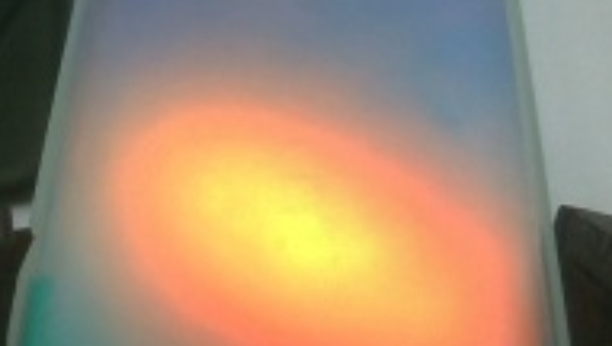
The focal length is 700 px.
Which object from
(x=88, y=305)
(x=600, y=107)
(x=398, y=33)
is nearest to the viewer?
(x=88, y=305)

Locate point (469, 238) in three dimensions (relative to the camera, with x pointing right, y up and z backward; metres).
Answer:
(0.019, -0.008, -0.087)

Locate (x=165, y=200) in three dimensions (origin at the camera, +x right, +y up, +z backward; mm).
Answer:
(-18, -4, -88)

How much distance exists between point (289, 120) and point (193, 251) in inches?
0.89

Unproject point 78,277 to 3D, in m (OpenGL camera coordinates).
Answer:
(-0.028, -0.013, -0.083)

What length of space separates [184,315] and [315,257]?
17 millimetres

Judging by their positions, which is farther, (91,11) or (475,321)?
(91,11)

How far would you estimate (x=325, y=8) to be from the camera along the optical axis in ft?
0.346

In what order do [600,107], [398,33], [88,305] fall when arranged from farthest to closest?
[600,107], [398,33], [88,305]

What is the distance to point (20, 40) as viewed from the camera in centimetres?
14.5

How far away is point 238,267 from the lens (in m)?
0.084

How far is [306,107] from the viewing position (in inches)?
3.78

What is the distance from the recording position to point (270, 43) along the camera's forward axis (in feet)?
0.334

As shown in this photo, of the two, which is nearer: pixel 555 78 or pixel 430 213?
pixel 430 213

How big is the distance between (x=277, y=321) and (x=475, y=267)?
0.080 feet

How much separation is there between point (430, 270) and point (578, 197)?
0.088 m

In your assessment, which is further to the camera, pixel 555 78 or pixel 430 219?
pixel 555 78

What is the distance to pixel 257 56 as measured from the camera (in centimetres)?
10.0

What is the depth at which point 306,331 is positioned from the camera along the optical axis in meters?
0.081

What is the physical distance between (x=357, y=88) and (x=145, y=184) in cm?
3.2

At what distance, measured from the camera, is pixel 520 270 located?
0.085m

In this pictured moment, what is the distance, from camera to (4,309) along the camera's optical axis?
78 mm

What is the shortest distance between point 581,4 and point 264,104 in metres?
0.115
